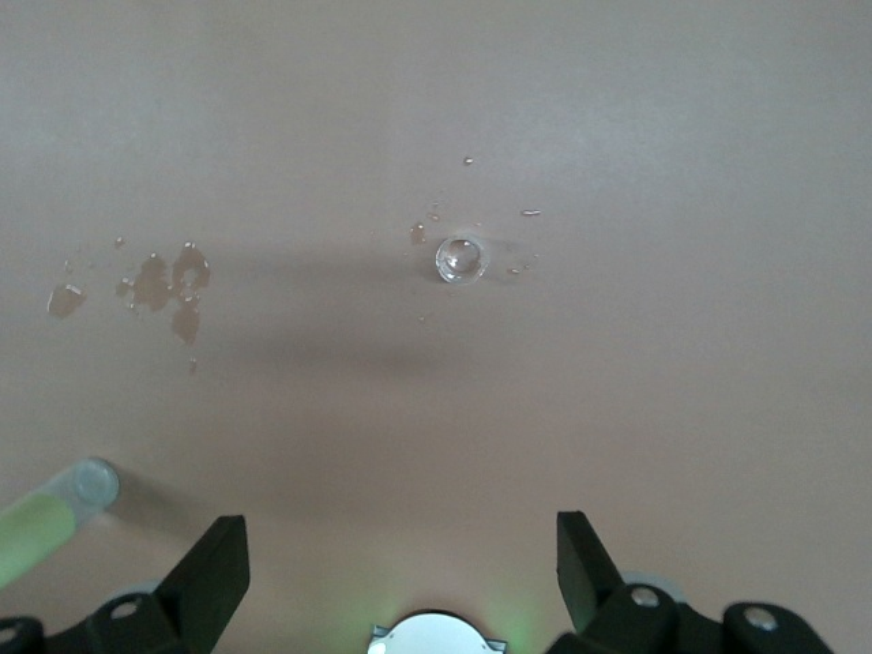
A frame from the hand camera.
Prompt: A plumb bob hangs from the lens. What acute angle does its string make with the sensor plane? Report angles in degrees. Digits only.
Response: 75

